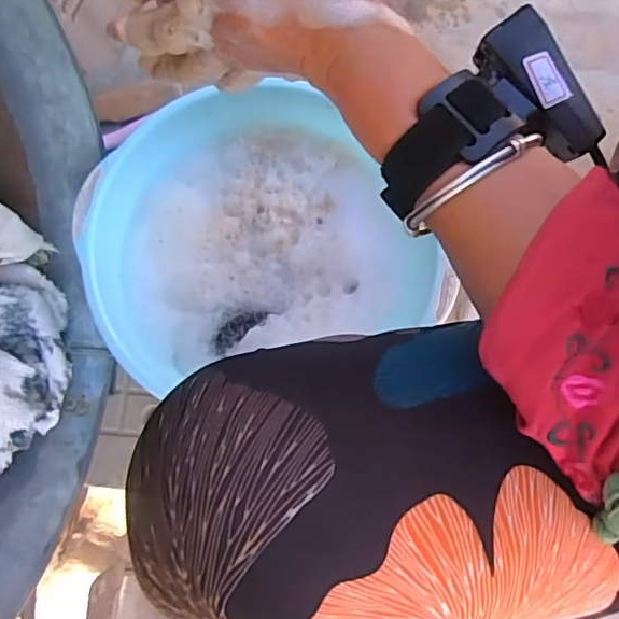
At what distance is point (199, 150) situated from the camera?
626mm

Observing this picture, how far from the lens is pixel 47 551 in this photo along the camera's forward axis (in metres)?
0.54

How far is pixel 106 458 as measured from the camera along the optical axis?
0.67 meters

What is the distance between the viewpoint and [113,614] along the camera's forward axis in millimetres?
1012

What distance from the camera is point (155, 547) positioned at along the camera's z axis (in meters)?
0.20

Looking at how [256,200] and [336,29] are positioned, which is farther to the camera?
[256,200]

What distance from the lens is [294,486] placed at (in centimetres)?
18.8

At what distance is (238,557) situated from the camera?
18.6 cm

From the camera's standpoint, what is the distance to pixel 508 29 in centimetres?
26.5

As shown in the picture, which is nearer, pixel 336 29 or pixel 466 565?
pixel 466 565

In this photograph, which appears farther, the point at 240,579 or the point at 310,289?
the point at 310,289

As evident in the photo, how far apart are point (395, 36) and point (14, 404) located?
442 mm

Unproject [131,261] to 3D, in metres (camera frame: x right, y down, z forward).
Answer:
(-0.173, -0.047, 0.589)

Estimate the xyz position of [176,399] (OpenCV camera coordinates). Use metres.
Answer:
(-0.048, 0.033, 0.220)

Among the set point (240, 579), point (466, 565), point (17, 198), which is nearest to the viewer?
point (240, 579)

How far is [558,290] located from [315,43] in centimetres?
14.7

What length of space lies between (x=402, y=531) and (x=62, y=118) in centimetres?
53.6

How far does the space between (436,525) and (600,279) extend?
0.334 feet

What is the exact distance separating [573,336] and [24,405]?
47.5cm

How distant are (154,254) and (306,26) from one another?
38.2cm

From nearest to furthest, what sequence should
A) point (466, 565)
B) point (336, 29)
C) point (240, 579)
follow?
point (240, 579) → point (466, 565) → point (336, 29)

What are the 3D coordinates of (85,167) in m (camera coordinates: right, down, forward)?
(-0.226, -0.144, 0.611)

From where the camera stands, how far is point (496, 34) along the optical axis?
264 mm
